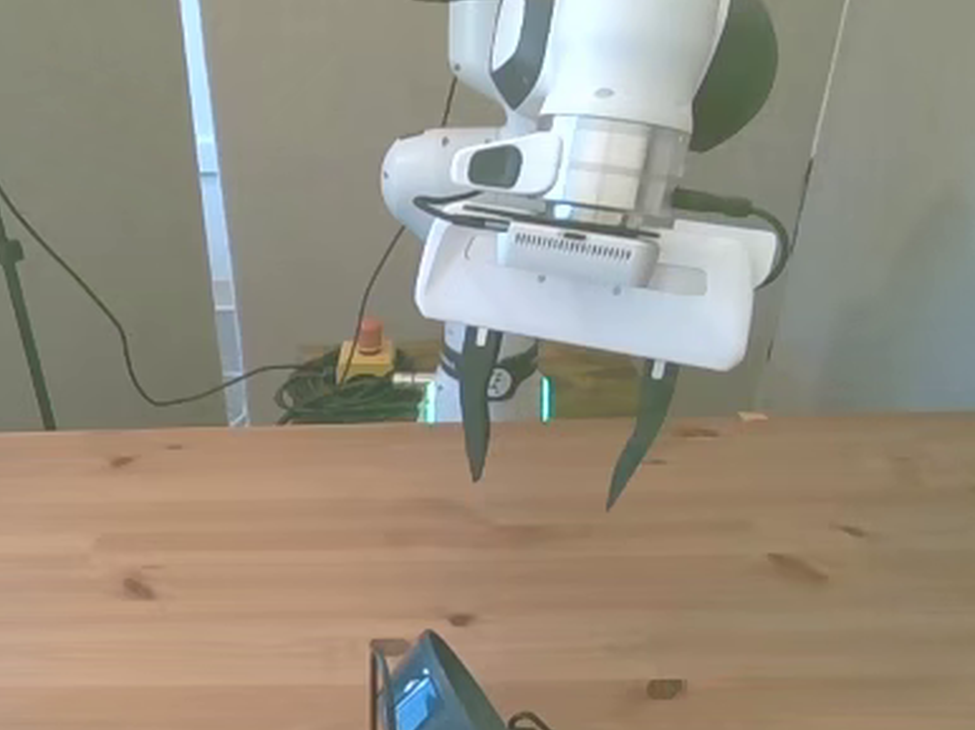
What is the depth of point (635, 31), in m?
0.516
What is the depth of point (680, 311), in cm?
56.8
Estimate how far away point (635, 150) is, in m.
0.534
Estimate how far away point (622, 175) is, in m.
0.538
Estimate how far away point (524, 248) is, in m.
0.592
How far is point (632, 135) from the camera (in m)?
0.532
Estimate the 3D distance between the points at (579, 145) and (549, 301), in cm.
9.1
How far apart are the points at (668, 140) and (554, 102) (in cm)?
6.6
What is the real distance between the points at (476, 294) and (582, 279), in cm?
6.4
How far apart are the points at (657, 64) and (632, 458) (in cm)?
22.1
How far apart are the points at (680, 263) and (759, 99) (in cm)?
15.3
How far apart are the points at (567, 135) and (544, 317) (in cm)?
10.4
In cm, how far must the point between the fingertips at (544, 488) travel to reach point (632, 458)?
6.1
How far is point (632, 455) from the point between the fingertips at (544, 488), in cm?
6.2
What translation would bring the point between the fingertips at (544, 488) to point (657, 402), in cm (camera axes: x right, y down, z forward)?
5.8, -5.1, -4.9
